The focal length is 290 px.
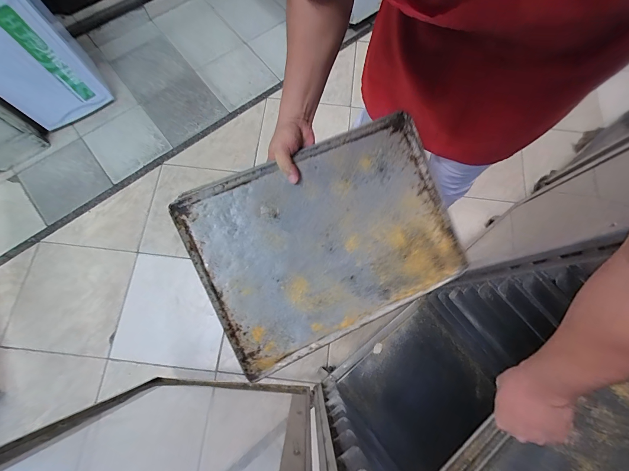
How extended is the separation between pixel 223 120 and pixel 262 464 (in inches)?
55.17

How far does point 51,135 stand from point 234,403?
1456 millimetres

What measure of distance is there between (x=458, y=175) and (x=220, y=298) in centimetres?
63.3

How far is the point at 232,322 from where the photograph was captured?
0.481 meters

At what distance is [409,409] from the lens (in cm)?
90.3

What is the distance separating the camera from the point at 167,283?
114.2 cm

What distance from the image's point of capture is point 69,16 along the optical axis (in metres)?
1.374

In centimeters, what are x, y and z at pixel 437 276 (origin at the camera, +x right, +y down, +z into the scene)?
(23.2, 7.7, 54.2)

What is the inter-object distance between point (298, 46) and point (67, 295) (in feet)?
4.090

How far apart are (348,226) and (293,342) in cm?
22.7

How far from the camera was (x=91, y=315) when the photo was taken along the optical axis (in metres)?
1.096

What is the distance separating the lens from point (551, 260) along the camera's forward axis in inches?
20.32

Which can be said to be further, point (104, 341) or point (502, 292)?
point (104, 341)

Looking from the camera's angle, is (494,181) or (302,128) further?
(494,181)

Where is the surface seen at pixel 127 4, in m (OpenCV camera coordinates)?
(-0.975, -1.206, 1.494)

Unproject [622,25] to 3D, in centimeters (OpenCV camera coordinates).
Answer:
(35.7, -24.4, 33.2)

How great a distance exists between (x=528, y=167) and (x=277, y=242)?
132.1cm

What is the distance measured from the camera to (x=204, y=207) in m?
0.473

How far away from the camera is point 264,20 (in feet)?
5.159

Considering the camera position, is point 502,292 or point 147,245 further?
point 147,245

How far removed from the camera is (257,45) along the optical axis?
150.9 centimetres

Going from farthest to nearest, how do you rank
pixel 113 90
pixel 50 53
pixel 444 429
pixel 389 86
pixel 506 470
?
pixel 113 90 > pixel 50 53 > pixel 444 429 > pixel 389 86 > pixel 506 470

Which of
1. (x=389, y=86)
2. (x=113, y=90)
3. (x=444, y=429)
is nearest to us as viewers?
(x=389, y=86)
